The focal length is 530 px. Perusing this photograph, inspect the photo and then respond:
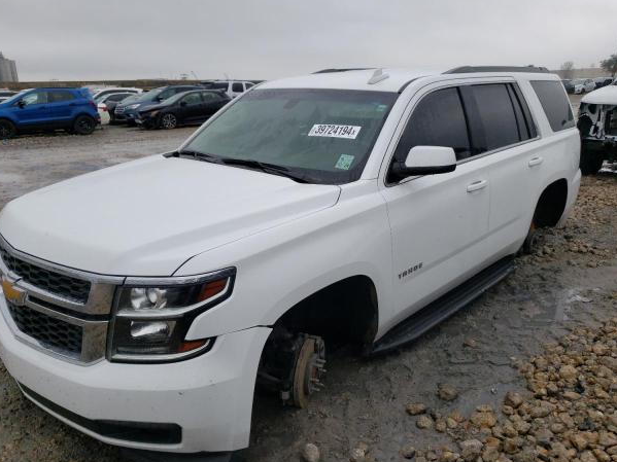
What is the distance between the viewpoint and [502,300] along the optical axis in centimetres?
430

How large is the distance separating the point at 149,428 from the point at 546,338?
2.77m

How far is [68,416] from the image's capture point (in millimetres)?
2207

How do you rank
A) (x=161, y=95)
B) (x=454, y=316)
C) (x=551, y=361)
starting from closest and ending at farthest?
(x=551, y=361) < (x=454, y=316) < (x=161, y=95)

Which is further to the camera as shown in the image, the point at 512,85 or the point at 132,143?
the point at 132,143

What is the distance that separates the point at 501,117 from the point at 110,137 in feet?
53.2

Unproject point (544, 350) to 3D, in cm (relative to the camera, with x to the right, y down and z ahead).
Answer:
(156, 79, 351)

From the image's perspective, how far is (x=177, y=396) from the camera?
202cm

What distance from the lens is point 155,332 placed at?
81.3 inches

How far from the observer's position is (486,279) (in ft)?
13.2

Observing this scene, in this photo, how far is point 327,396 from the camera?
9.89 feet

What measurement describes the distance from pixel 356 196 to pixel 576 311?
2368 mm

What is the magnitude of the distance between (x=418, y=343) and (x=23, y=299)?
241cm

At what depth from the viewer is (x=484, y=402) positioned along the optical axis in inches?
117

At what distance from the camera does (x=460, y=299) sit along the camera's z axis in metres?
3.68

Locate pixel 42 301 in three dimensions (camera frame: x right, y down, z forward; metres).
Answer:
(-1.12, 0.30, 2.26)

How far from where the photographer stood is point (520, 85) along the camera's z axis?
4365 mm

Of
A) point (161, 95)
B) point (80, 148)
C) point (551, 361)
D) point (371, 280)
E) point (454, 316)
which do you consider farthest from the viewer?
point (161, 95)

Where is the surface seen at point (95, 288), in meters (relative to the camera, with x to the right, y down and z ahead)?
(-0.81, 0.22, 2.05)

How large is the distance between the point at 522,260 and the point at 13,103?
17.5 meters

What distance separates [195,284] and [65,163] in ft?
36.6

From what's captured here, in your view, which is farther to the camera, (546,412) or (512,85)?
(512,85)
